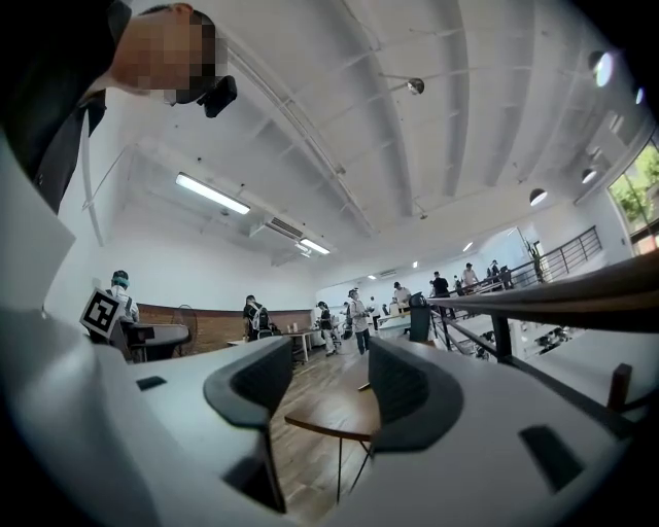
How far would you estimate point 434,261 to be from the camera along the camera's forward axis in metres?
4.55

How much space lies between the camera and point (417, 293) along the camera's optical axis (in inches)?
61.15

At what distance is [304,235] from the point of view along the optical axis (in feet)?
11.36

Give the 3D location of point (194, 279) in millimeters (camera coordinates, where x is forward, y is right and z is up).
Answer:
(2452, -2654, -386)

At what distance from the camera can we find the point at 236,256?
11.308 ft

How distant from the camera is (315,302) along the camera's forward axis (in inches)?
220.19

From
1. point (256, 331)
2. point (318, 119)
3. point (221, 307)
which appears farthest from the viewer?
point (221, 307)

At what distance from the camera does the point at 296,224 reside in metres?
3.64

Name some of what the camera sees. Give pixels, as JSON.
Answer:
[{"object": "table", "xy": [327, 420]}]

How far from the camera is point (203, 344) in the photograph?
226.1cm

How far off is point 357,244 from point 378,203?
5.574ft

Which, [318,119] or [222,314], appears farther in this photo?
[222,314]

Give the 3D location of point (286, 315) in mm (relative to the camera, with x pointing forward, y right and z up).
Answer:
(4304, -1259, -1632)

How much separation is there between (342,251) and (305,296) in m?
2.03

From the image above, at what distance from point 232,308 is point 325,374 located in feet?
7.81

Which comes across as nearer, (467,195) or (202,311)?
(202,311)

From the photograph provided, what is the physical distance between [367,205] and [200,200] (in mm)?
3650

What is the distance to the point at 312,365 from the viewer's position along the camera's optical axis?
3.06 meters
